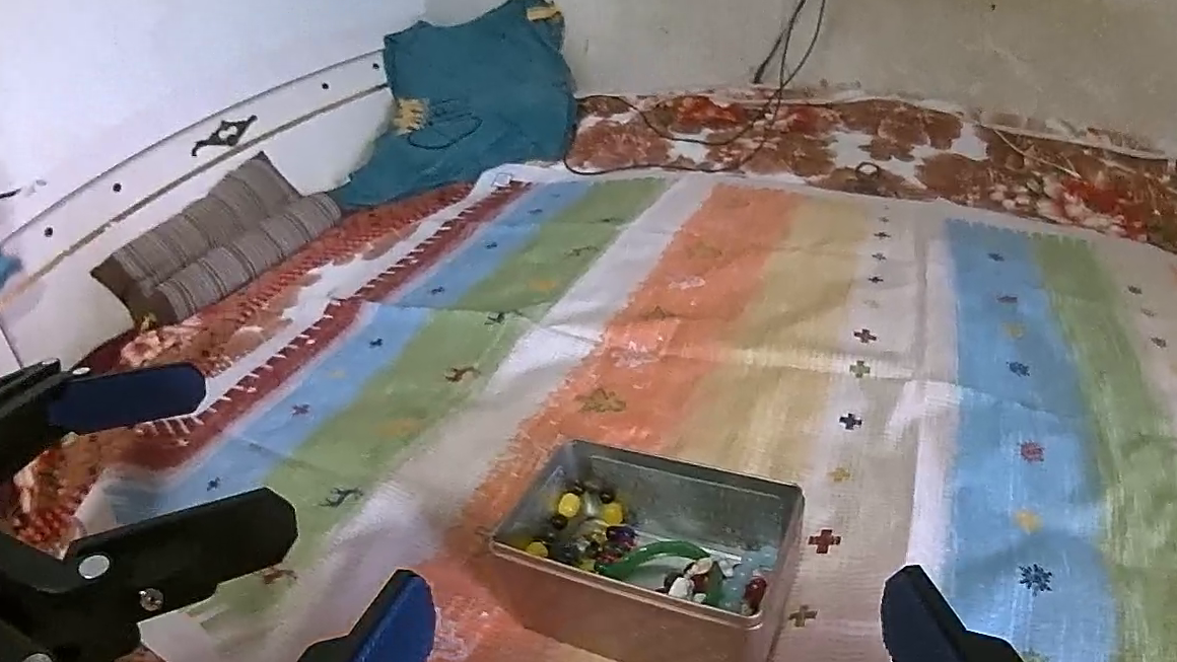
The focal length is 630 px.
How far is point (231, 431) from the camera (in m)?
0.482
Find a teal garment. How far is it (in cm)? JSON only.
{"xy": [486, 89], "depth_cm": 104.3}
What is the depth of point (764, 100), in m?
1.041
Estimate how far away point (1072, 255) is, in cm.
65.0
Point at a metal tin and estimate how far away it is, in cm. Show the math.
Position in the image: (717, 511)
Endpoints: (616, 659), (668, 459)
Size in the image = √((668 - 616)² + (659 - 459)²) = 207 px
Real size ≈ 11.3 cm
Distance from the camera = focal length · real size / size in the image = 630 · 11.3 / 207 = 34.4 cm
